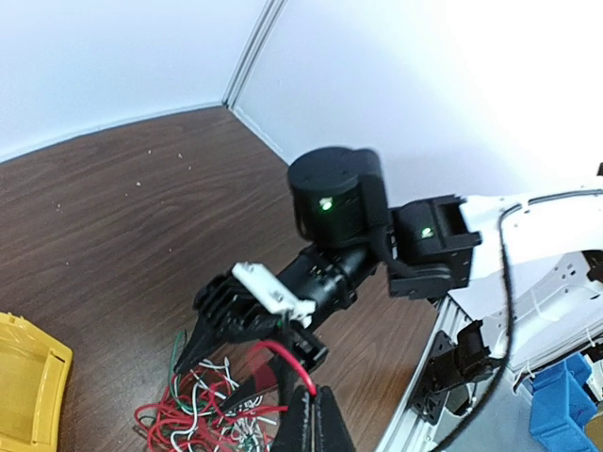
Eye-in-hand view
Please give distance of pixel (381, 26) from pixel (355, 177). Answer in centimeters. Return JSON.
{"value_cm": 48.9}
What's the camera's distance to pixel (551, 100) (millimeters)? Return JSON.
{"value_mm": 407}
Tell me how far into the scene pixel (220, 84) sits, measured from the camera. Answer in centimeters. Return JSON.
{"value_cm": 70.3}
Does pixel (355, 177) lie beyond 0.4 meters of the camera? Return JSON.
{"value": false}
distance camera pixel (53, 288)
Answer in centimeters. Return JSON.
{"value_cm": 29.8}
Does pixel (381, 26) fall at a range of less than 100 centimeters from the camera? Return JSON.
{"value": true}
